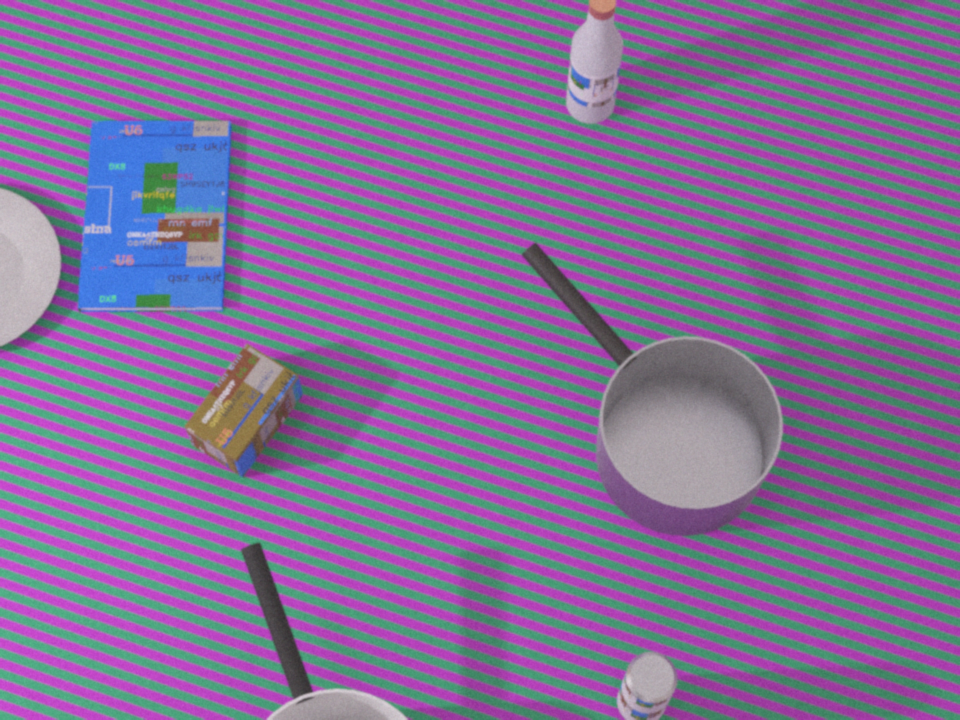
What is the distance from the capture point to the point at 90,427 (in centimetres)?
219.1

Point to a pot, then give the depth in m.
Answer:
(677, 423), 2.193 m

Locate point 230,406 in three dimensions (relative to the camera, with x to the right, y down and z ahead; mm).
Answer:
(-280, 52, 2131)

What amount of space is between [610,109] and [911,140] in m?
0.372

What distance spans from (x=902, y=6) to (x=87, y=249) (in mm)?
1061

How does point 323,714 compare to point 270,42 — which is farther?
point 270,42

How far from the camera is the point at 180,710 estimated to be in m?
2.071

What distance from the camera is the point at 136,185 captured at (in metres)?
2.291

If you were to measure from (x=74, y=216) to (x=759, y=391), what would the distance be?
2.771ft

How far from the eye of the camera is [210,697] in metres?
2.077

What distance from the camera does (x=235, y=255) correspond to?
89.44 inches

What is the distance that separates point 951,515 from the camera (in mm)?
2158

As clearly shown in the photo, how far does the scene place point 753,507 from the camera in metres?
2.160

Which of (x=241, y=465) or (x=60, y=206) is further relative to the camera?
(x=60, y=206)

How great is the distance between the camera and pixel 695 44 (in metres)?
2.383

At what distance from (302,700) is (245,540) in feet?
0.811

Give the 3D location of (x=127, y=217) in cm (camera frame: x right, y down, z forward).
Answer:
(-42.3, -17.1, 227.5)

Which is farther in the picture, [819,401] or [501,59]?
[501,59]

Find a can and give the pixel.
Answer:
(647, 687)
